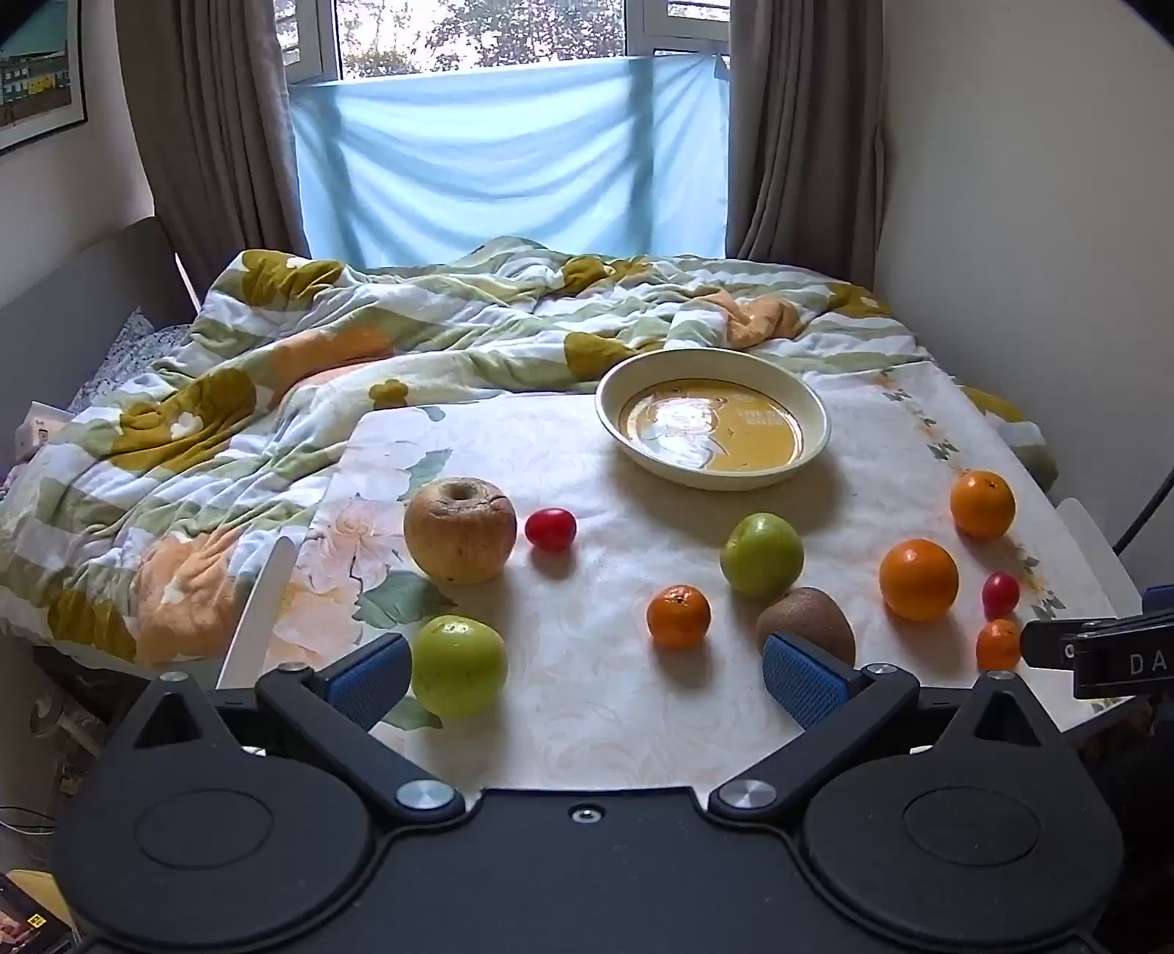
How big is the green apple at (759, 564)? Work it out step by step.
Physical size ~ 5.1 cm
Edge pixels: (742, 593), (785, 520)
Apparent size = sqrt((785 - 742)**2 + (593 - 520)**2) = 85 px
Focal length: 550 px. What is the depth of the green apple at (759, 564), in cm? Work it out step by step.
Depth = focal length * physical size / apparent size = 550 * 5.1 / 85 = 33.0 cm
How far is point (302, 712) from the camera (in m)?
0.08
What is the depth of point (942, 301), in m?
1.02
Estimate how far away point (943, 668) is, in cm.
27.6
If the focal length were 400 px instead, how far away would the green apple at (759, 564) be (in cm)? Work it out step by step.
Depth = focal length * physical size / apparent size = 400 * 5.1 / 85 = 24.0 cm
